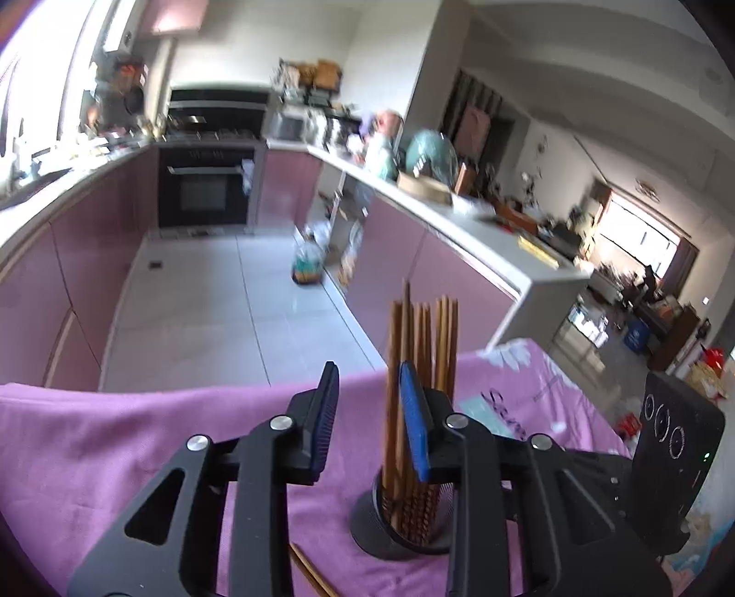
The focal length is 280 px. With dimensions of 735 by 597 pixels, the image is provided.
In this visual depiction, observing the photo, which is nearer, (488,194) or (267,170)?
(267,170)

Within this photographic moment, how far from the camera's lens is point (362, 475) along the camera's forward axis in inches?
9.42

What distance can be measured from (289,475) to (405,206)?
1037 mm

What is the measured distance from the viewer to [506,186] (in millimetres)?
3952

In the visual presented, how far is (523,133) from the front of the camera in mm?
3487

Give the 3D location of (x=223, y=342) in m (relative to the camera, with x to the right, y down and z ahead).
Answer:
(-0.699, 0.219, 1.218)

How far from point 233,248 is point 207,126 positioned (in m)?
1.07

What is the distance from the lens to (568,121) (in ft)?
9.10

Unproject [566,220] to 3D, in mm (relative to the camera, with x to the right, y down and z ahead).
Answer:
(4190, -1629, 4785)

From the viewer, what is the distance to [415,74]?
1277 millimetres

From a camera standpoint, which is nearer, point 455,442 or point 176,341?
point 455,442

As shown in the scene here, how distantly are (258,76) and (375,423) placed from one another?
2.69 m

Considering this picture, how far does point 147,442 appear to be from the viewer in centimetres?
17.9

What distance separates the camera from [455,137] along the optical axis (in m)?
3.03

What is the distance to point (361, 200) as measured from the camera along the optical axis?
1.45m

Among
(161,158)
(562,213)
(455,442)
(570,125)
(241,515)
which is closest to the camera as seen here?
(241,515)

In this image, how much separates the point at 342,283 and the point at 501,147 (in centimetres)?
357.9

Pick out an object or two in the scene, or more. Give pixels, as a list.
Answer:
- holder (392, 536)
